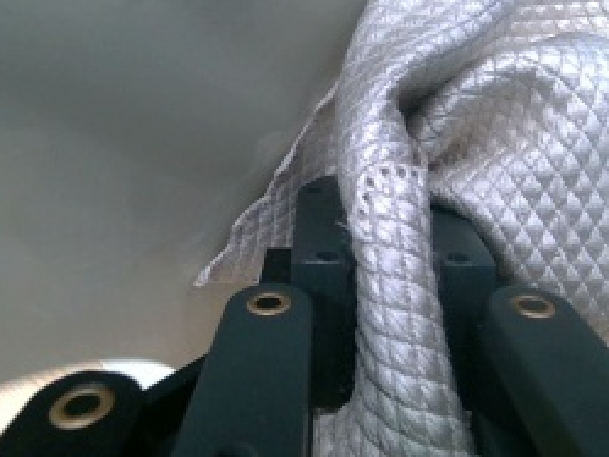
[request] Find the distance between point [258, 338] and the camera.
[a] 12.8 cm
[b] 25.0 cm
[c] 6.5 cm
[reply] [c] 6.5 cm
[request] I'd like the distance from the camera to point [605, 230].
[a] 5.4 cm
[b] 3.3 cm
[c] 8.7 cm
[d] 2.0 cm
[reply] [c] 8.7 cm
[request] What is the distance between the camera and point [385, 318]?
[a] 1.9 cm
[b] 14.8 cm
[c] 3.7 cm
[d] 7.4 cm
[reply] [d] 7.4 cm
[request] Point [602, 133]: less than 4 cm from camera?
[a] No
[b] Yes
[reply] [a] No
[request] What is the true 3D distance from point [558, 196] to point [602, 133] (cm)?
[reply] 1.3 cm
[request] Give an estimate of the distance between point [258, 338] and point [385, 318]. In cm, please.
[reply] 1.9 cm
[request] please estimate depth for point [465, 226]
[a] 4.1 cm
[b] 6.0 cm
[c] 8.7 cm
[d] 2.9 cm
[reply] [c] 8.7 cm
